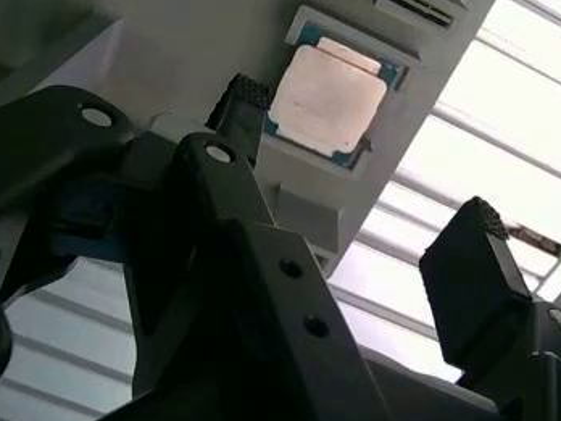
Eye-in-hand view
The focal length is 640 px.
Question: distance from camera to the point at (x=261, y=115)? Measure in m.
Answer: 0.137 m.

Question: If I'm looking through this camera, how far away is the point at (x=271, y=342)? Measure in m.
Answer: 0.075 m.

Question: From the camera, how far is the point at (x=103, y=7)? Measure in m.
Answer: 0.279 m.

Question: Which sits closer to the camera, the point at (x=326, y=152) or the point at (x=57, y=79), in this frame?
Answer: The point at (x=57, y=79).

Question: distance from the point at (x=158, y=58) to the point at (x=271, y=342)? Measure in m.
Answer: 0.236 m.

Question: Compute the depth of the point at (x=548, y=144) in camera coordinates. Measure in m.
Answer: 0.303 m.

